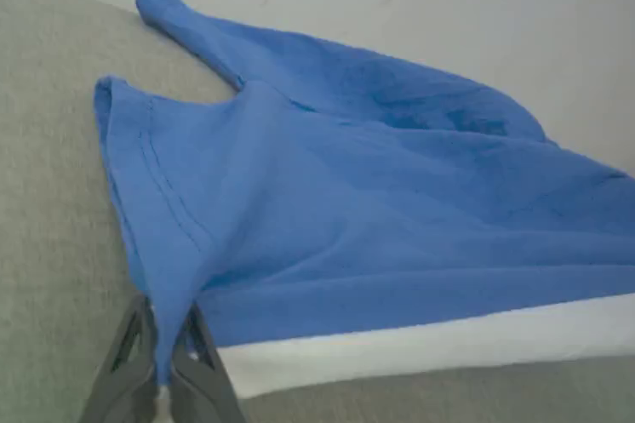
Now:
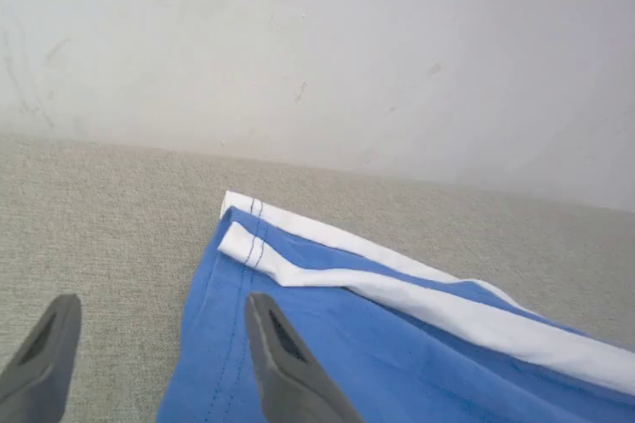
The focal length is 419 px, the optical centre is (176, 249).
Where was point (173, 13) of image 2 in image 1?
out of view
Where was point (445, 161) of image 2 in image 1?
hidden
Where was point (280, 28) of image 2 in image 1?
out of view
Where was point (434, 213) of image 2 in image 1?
hidden
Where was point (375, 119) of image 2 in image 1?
[328, 20]
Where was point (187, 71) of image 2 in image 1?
out of view
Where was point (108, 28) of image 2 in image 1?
out of view
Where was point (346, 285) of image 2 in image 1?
moved
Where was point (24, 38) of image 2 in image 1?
out of view
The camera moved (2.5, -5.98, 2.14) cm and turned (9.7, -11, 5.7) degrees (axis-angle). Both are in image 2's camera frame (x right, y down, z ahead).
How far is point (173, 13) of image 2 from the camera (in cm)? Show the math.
Same point in image 1: out of view, so can't triangulate
Estimated depth ≈ 33.4 cm
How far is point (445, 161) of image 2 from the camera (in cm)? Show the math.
Same point in image 1: hidden, so can't triangulate
Estimated depth ≈ 47.6 cm
